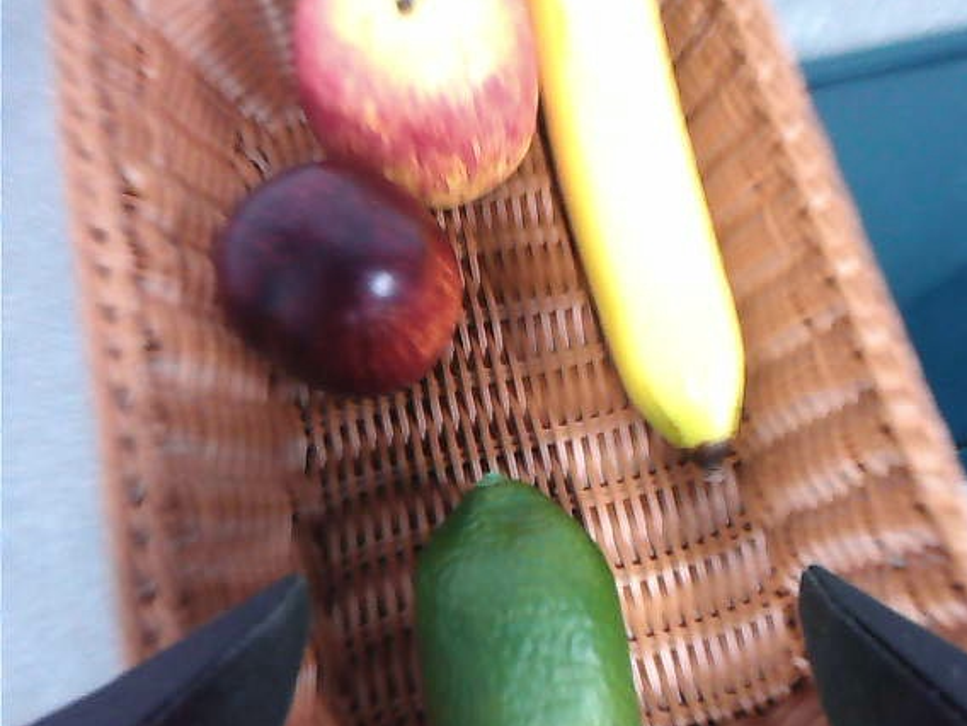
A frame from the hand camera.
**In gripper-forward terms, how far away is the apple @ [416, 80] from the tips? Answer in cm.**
11.4 centimeters

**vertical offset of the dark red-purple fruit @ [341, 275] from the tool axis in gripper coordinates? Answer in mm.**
Up 35 millimeters

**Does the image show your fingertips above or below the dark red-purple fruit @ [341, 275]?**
Below

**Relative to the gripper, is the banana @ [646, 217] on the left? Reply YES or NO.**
NO

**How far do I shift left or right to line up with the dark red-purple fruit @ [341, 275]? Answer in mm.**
Left 54 millimeters

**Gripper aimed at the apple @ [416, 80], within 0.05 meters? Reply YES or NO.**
NO

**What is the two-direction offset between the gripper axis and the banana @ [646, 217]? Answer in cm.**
Right 2.4 centimeters and up 4.4 centimeters

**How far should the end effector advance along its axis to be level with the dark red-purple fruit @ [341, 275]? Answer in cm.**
8.4 centimeters

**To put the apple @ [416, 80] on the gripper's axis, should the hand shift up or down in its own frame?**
Up

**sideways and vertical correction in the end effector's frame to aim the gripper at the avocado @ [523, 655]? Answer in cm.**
Left 0.9 centimeters and down 4.2 centimeters

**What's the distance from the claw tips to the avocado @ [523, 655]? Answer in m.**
0.058 meters

